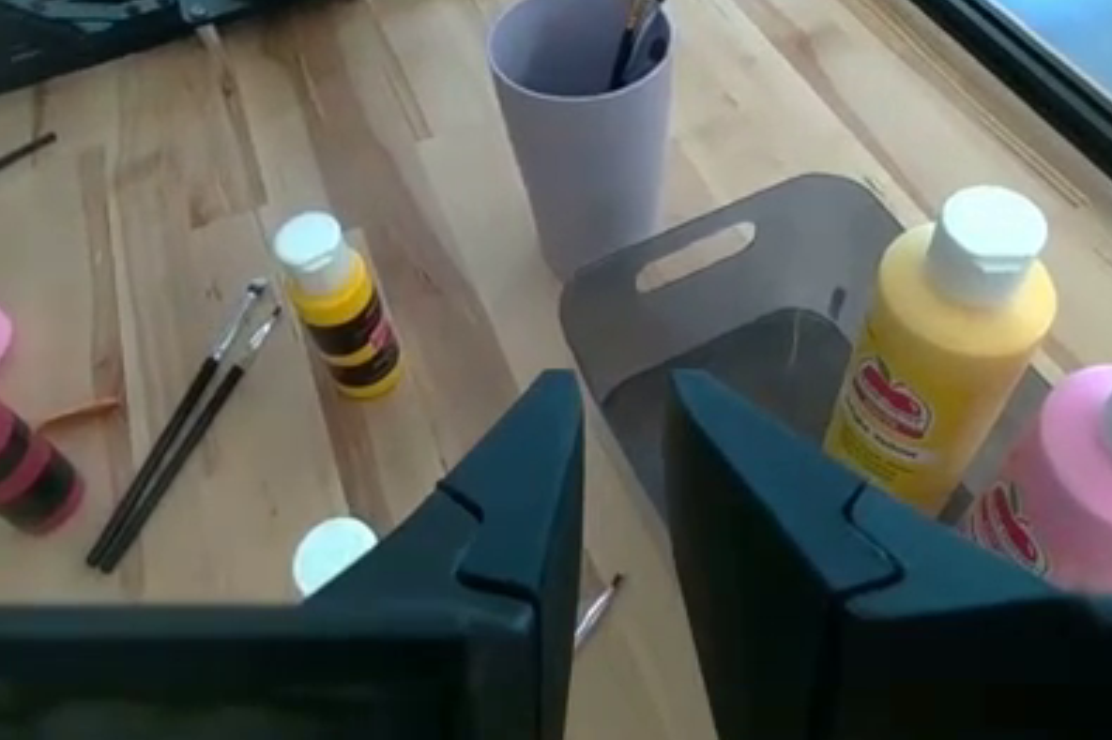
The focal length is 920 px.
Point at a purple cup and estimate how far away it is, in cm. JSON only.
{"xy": [581, 119], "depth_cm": 34.8}
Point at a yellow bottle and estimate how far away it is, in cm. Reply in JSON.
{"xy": [947, 372], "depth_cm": 25.8}
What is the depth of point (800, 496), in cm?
7.1
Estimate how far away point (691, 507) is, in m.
0.088
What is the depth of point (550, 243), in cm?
43.4
